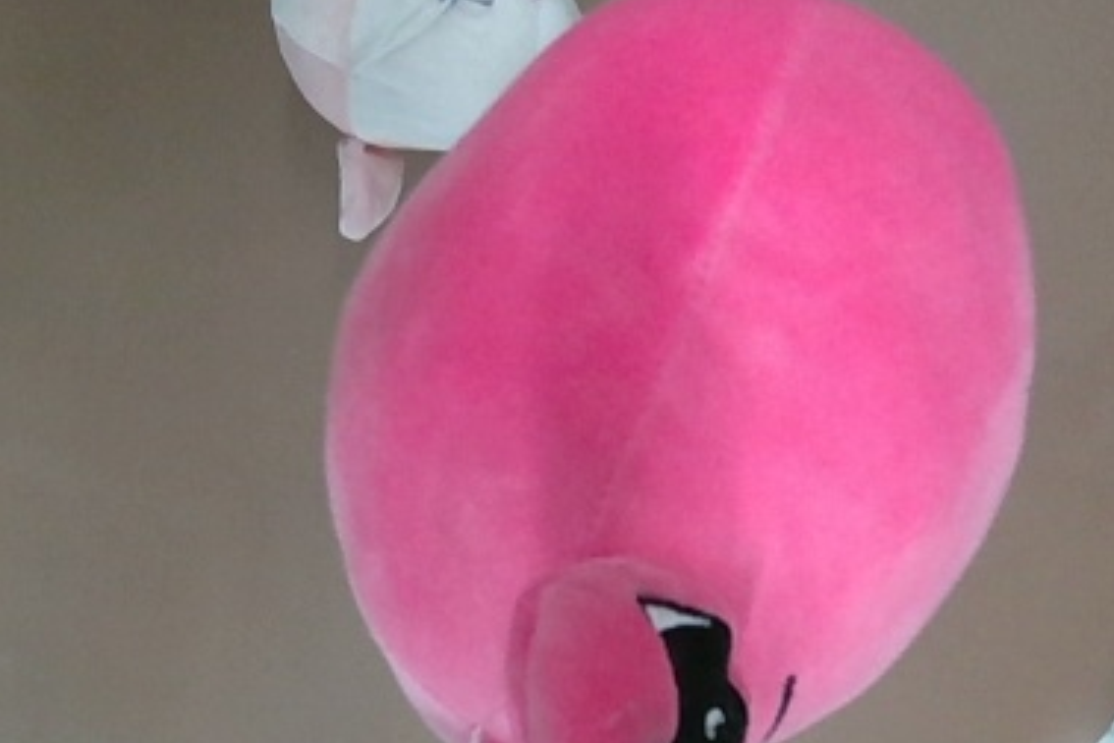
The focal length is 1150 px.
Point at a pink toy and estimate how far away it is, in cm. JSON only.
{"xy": [679, 387], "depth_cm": 18.5}
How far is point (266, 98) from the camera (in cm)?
57.6
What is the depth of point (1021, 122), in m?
0.555
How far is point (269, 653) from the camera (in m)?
0.849
